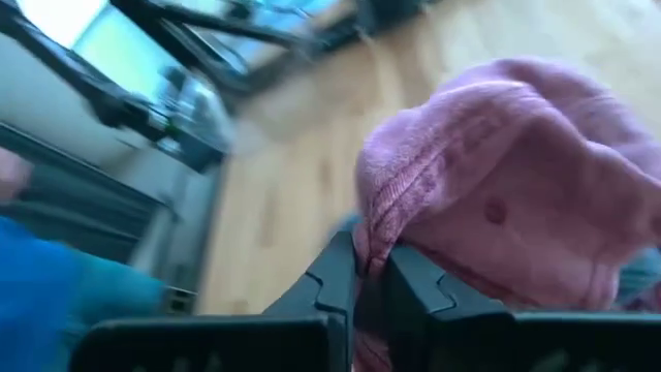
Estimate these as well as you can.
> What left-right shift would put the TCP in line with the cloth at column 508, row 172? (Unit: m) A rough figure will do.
It comes to 0.05 meters to the right.
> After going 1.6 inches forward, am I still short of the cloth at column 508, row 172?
No.
